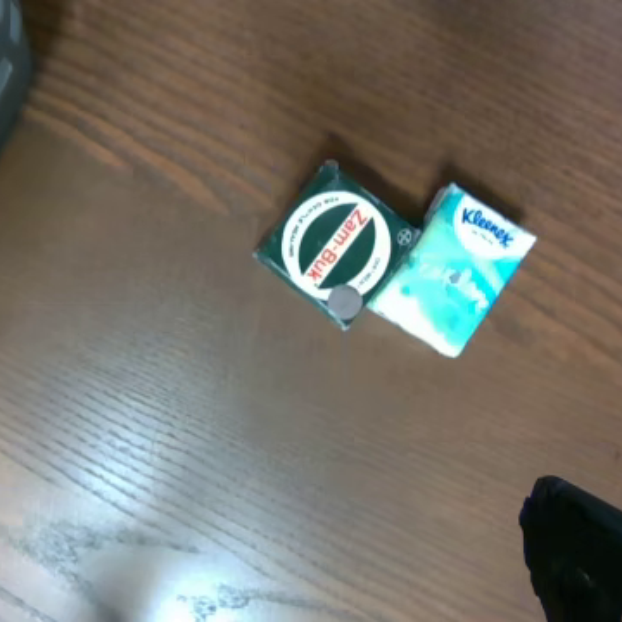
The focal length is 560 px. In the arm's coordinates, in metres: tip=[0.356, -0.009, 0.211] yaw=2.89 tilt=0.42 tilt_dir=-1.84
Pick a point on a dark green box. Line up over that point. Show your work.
Dark green box: pixel (337, 244)
Spot straight below the gripper: (241, 359)
Offset right in the picture ≈ 0.048 m
Offset up in the picture ≈ 0.062 m
Picture right, in the arm's axes = (cos(yaw), sin(yaw)) = (cos(2.89), sin(2.89)) = (-0.969, 0.249)
Picture up, in the arm's axes = (-sin(yaw), cos(yaw)) = (-0.249, -0.969)
Move = offset right * picture right + offset up * picture up = 0.048 * (-0.969, 0.249) + 0.062 * (-0.249, -0.969) = (-0.062, -0.048) m
Target = tip + move = (0.356, -0.009) + (-0.062, -0.048) = (0.294, -0.057) m
Length of the move = sqrt((-0.062)^2 + (-0.048)^2) = 0.078 m
Lined up to begin with (within 0.02 m)? 0.078 >= 0.02, so no
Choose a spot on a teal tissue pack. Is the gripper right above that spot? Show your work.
Teal tissue pack: pixel (437, 296)
Spot straight below the gripper: (241, 359)
Offset right in the picture ≈ 0.098 m
Offset up in the picture ≈ 0.037 m
Picture right, in the arm's axes = (cos(yaw), sin(yaw)) = (cos(2.89), sin(2.89)) = (-0.969, 0.249)
Picture up, in the arm's axes = (-sin(yaw), cos(yaw)) = (-0.249, -0.969)
Move = offset right * picture right + offset up * picture up = 0.098 * (-0.969, 0.249) + 0.037 * (-0.249, -0.969) = (-0.104, -0.011) m
Target = tip + move = (0.356, -0.009) + (-0.104, -0.011) = (0.252, -0.020) m
Length of the move = sqrt((-0.104)^2 + (-0.011)^2) = 0.105 m
Lined up (within 0.02 m)? 0.105 >= 0.02, so no
